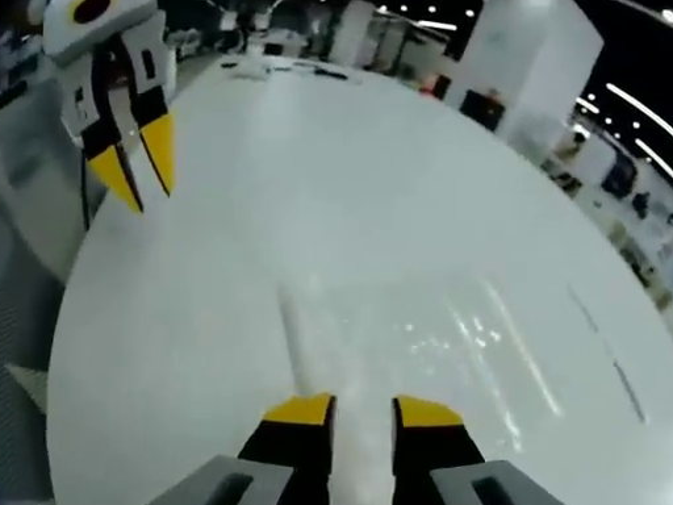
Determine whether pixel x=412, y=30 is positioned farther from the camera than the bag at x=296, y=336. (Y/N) Y
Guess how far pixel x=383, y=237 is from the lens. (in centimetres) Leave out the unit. 27.1
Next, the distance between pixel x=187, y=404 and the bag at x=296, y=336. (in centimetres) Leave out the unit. 8.4
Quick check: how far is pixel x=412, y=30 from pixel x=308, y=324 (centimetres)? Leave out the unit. 571.7
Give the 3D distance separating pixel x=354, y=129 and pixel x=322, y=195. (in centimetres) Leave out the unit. 26.5
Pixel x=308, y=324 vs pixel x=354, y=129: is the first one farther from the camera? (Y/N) N
